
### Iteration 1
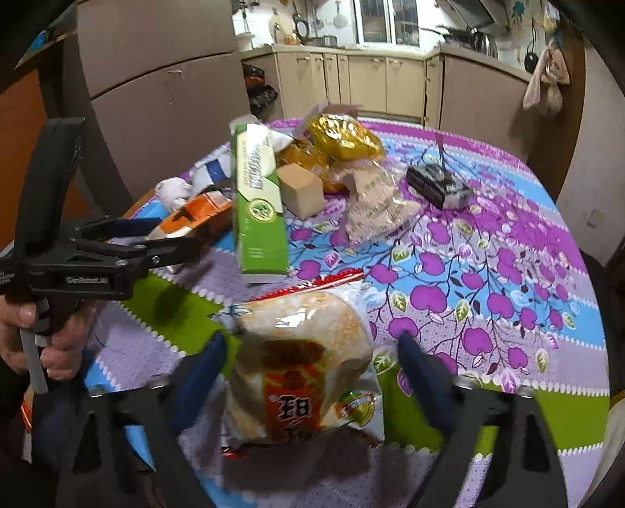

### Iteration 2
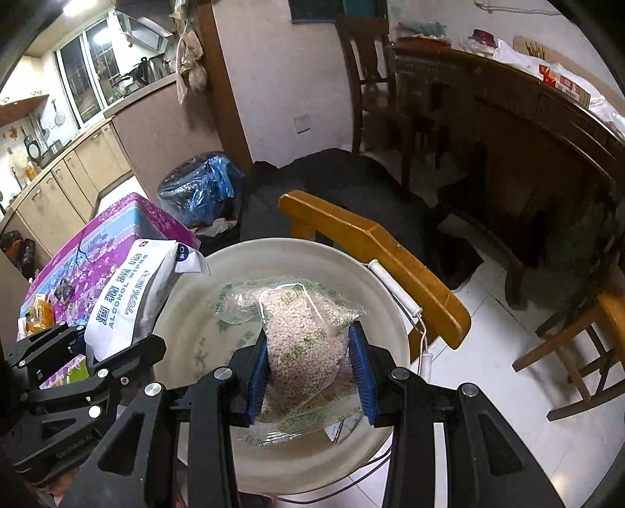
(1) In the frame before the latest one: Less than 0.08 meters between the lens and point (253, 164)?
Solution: no
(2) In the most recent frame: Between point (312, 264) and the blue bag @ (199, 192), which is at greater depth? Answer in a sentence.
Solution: The blue bag @ (199, 192) is deeper.
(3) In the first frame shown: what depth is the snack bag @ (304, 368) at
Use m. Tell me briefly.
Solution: About 0.088 meters.
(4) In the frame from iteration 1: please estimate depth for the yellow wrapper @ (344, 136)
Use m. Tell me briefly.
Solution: Somewhere near 0.186 meters.
